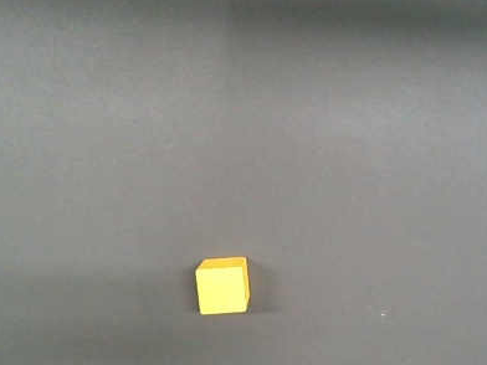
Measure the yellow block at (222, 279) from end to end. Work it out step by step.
True size ≈ 6.0 cm
Edge pixels: (221, 259), (224, 313)
Size in the image = √((224 - 221)² + (313 - 259)²) = 54 px
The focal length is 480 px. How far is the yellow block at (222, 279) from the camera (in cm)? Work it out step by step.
Depth = focal length × true size / size in the image = 480 × 6.0 / 54 = 53.3 cm
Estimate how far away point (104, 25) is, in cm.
51.7
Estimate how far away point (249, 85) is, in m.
0.52
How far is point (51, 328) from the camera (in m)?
0.58
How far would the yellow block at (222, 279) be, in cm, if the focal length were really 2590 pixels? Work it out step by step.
Depth = focal length × true size / size in the image = 2590 × 6.0 / 54 = 287.8 cm
